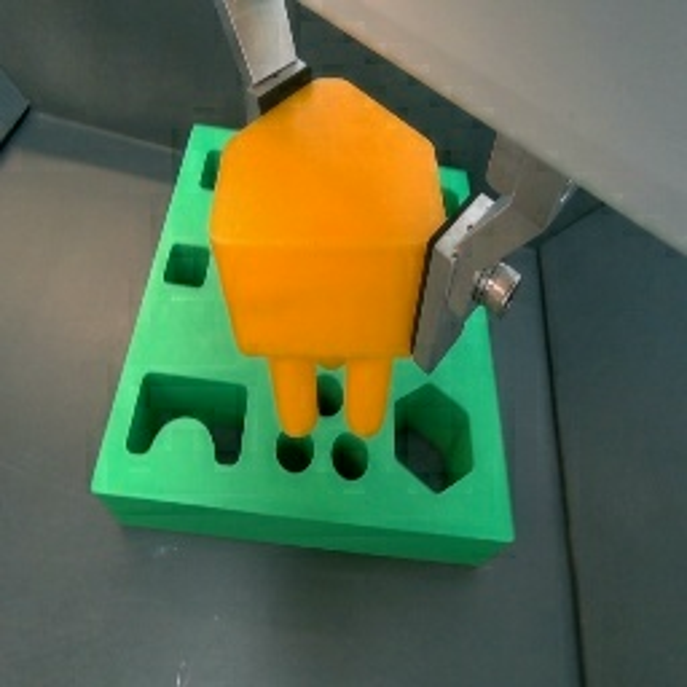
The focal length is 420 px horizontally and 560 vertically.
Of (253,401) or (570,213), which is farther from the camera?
(570,213)

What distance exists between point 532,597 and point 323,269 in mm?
249

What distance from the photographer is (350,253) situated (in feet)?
0.341

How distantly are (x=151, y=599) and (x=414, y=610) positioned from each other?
157 mm

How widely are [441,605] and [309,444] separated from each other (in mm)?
114

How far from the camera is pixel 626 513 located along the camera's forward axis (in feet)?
0.870

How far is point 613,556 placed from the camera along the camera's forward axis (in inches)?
10.29

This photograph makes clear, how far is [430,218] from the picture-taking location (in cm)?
10.6

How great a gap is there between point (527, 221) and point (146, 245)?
1.075 feet

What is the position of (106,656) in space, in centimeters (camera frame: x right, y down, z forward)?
(-12.6, 12.9, 22.8)

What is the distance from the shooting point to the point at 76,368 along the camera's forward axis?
0.294 metres

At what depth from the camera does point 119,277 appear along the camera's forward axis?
330mm

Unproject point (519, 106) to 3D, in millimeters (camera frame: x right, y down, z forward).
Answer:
(27, -27, 62)

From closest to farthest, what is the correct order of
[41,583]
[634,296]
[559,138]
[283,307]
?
[559,138] → [283,307] → [41,583] → [634,296]

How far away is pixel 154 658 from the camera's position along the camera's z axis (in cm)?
23.0

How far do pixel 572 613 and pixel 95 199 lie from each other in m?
0.435

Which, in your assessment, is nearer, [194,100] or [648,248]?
[648,248]

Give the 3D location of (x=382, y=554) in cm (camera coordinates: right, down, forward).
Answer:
(2.9, 9.9, 26.1)

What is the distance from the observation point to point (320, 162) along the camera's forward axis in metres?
0.115

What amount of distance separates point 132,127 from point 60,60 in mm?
68

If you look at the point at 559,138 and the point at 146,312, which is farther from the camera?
the point at 146,312

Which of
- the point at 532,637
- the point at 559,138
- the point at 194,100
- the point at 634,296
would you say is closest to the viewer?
the point at 559,138

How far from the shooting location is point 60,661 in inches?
8.86
